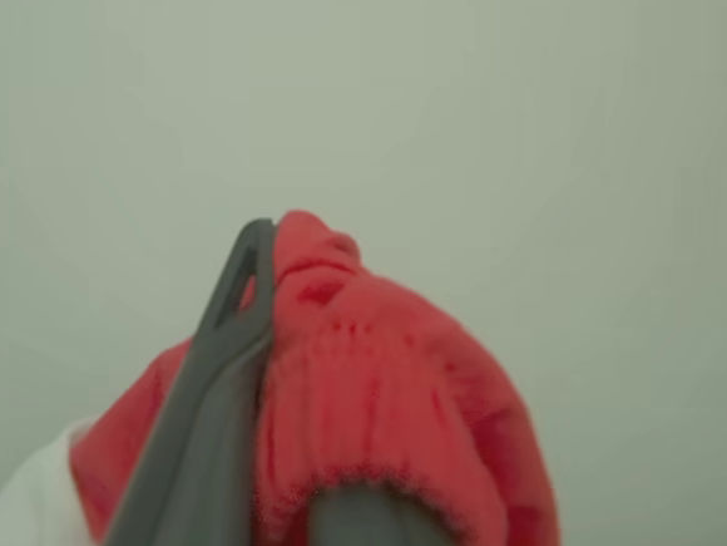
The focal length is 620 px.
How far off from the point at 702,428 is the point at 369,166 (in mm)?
558

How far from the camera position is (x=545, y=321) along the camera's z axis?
79.5 centimetres

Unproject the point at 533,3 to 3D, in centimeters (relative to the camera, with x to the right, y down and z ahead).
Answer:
(17.8, -29.0, 70.1)

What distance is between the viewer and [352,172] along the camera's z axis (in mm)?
700

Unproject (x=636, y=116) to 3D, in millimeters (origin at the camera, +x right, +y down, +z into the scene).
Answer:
(302, -178, 760)

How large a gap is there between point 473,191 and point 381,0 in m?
0.233

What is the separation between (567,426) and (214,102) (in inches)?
22.90

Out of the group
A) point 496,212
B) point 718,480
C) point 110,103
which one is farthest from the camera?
point 718,480

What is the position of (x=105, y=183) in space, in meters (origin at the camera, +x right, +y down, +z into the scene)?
(-0.279, -0.098, 0.638)

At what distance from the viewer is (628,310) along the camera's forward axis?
81.8 centimetres

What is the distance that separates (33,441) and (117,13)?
0.491m

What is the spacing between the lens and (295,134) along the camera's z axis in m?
0.675

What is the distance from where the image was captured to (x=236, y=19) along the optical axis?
633 millimetres

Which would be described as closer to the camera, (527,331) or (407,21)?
(407,21)

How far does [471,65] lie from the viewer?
70.4cm

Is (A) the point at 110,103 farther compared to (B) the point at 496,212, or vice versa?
(B) the point at 496,212

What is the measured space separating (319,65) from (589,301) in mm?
429

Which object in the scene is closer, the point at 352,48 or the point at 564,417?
the point at 352,48

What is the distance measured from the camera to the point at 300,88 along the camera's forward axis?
0.665 meters

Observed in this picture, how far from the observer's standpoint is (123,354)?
68.0 cm

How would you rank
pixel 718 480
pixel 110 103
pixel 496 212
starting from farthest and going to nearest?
pixel 718 480
pixel 496 212
pixel 110 103

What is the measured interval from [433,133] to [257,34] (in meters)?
0.221

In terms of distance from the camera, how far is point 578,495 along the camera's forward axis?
2.788ft
